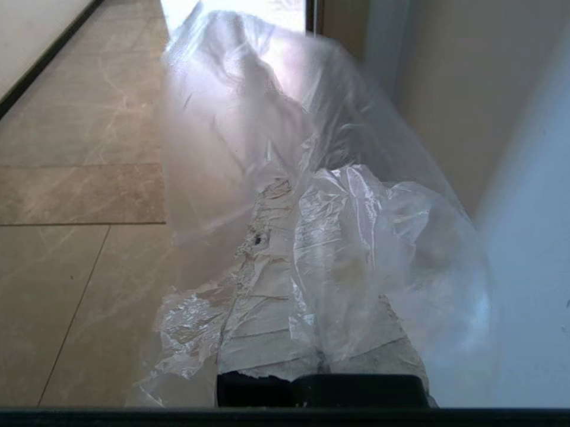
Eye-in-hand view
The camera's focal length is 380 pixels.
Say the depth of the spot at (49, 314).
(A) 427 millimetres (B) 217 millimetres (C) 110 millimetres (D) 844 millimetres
(D) 844 millimetres
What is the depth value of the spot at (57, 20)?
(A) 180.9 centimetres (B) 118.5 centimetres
(A) 180.9 centimetres
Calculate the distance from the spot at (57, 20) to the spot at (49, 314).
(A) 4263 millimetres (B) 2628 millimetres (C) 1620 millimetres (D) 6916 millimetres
(C) 1620 millimetres
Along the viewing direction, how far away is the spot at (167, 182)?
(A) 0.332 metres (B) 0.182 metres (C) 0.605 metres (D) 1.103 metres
(D) 1.103 metres
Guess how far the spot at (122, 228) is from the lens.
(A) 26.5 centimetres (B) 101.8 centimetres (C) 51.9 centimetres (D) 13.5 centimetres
(B) 101.8 centimetres
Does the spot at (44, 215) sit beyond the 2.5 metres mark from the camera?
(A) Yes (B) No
(B) No
